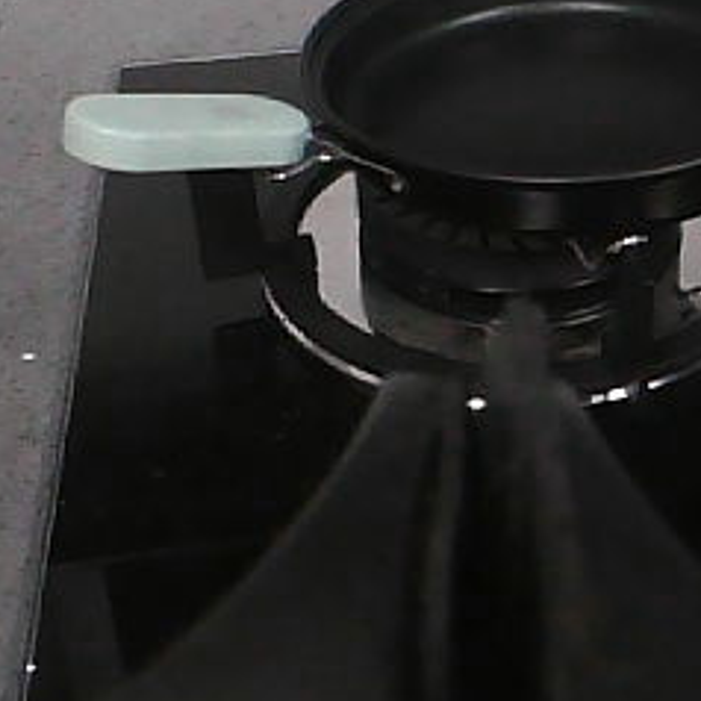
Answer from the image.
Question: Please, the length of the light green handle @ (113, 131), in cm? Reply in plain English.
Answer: The longest side of the light green handle @ (113, 131) is approximately 6.3 cm.

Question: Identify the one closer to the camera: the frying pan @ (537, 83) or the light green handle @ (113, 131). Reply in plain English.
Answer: Depth-wise, of the frying pan @ (537, 83) and the light green handle @ (113, 131), the nearer is the light green handle.

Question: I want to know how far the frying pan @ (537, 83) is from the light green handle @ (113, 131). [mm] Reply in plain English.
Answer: Between the frying pan @ (537, 83) and the light green handle @ (113, 131), the distance is 177 mm.

